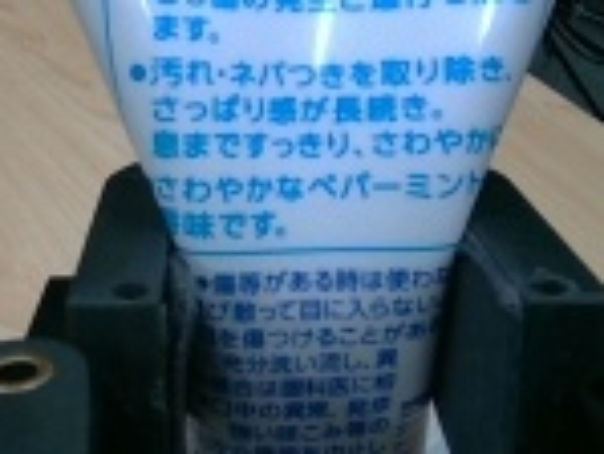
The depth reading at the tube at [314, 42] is 0.077 m.
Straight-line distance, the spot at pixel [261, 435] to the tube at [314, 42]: 0.040 m.
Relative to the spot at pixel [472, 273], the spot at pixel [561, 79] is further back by 1.792 m.
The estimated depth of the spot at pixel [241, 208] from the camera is 0.081 m.
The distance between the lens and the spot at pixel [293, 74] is 0.078 m.
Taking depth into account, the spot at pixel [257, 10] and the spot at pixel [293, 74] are 0.007 m apart.
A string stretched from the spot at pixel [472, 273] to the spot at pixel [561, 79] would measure 1.894 m.
